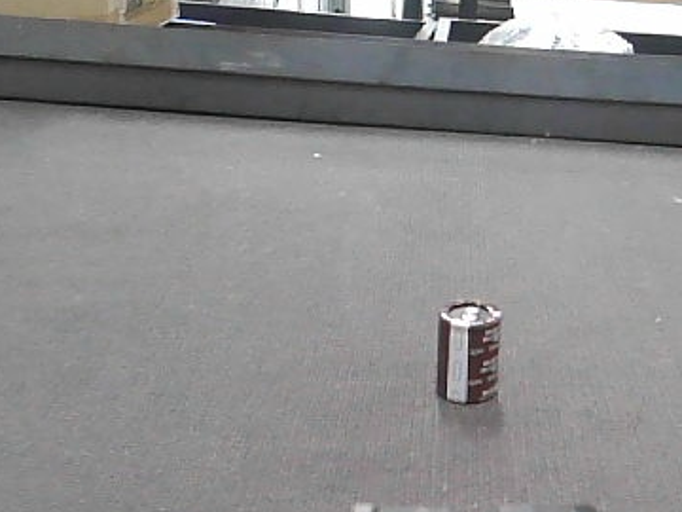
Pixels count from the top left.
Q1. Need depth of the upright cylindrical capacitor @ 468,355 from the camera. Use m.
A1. 0.428m.

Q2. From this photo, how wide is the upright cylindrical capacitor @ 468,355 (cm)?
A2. 2.8cm.

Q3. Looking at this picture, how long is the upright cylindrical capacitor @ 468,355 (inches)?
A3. 1.9in.

